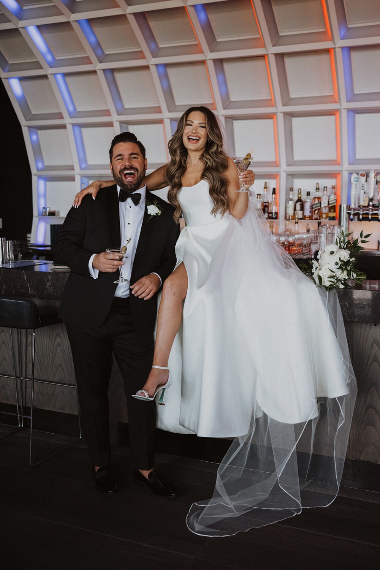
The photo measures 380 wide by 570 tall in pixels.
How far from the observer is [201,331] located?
2639mm

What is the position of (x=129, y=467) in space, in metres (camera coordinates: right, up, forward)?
(-0.35, -1.06, 3.05)

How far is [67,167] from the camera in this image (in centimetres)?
719

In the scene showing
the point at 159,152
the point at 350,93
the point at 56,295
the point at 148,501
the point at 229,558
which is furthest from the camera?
the point at 159,152

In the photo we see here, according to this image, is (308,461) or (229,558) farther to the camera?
(308,461)

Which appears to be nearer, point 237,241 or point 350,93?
point 237,241

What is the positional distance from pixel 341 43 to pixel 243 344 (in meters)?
3.79

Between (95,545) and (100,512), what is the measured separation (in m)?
0.27

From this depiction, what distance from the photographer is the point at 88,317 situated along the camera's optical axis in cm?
268

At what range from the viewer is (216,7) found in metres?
5.45

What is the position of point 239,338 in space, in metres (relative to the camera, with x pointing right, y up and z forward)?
(0.24, -0.26, 2.61)

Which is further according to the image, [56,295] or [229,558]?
[56,295]

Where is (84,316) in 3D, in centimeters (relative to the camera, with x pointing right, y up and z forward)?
(-54, -16, 269)

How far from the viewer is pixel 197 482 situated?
113 inches

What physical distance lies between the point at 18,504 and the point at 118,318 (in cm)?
103

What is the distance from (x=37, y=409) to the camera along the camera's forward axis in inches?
144

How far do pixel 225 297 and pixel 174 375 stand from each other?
0.53 metres

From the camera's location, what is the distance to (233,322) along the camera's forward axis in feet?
8.61

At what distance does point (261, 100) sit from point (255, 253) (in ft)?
12.1

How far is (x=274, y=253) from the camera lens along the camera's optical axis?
9.34 feet

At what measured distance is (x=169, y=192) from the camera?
3.13 metres

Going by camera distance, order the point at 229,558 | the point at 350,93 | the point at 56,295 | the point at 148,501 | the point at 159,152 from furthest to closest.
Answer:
the point at 159,152 → the point at 350,93 → the point at 56,295 → the point at 148,501 → the point at 229,558

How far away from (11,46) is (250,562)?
6.54 meters
